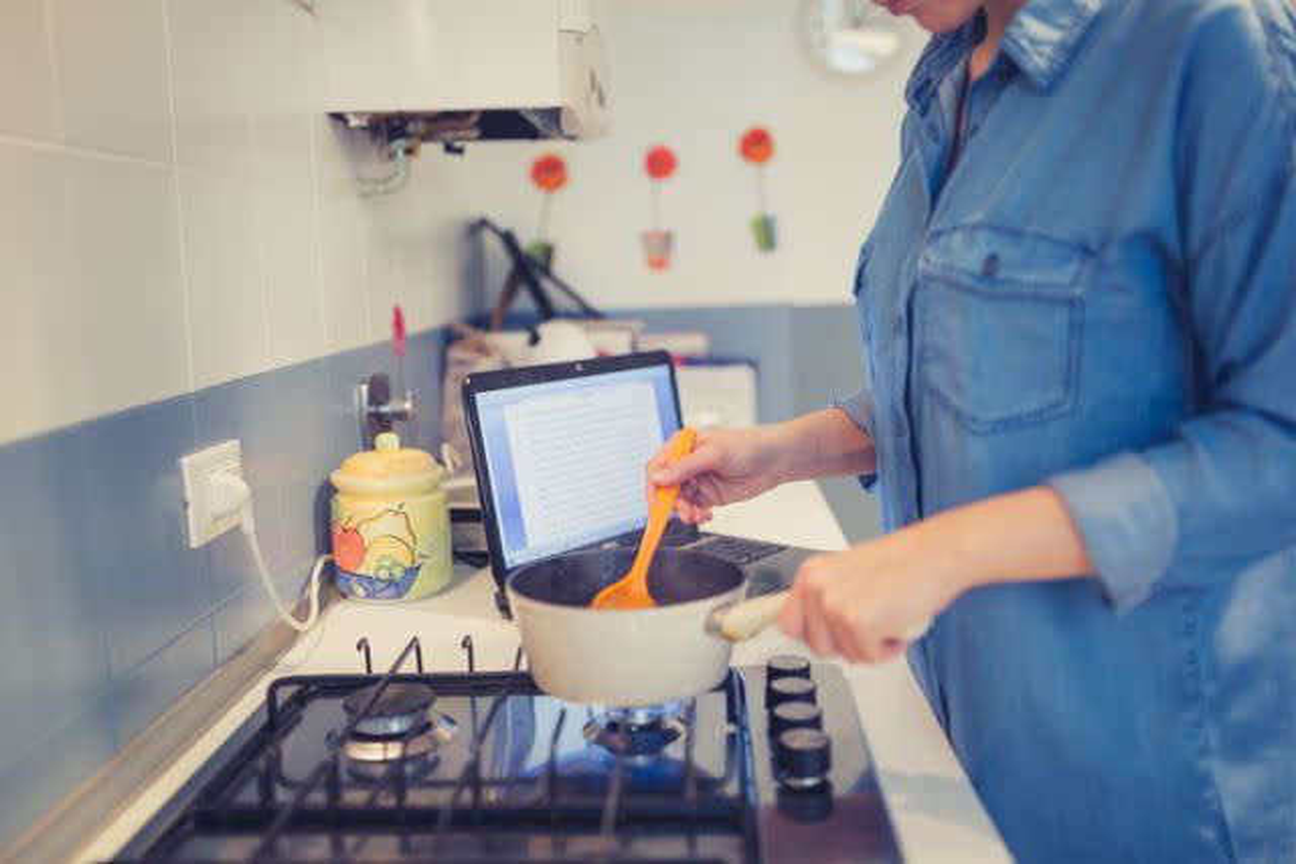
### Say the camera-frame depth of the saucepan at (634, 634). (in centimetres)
140.0 centimetres.

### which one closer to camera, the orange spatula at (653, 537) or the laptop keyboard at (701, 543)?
The orange spatula.

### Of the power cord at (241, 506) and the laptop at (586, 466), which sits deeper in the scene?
The laptop.

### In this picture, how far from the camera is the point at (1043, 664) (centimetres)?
152.0 centimetres.

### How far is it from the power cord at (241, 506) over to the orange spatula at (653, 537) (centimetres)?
42.7 centimetres.

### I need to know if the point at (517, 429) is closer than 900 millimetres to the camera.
No.

